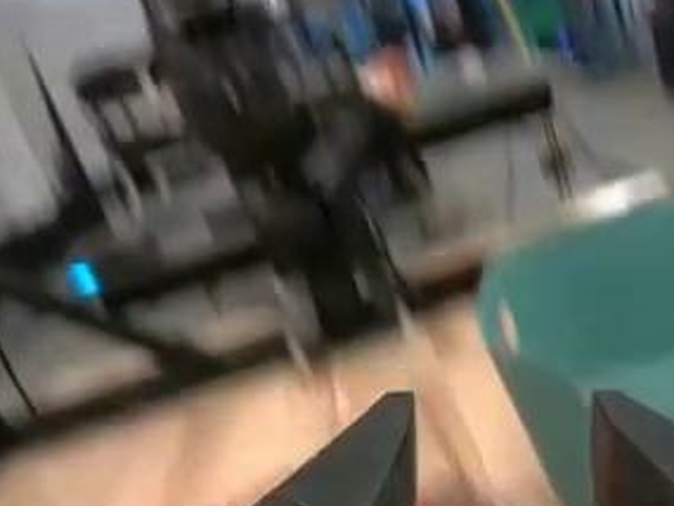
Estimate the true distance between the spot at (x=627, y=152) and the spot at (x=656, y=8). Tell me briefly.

Around 1146mm.

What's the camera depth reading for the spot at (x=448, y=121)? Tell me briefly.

The depth is 1006mm.

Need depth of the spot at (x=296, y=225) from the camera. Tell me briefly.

That's 713mm.

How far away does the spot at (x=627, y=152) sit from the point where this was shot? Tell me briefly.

Estimated at 3403mm.

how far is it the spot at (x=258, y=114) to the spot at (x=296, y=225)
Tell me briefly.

About 182mm, straight-line.

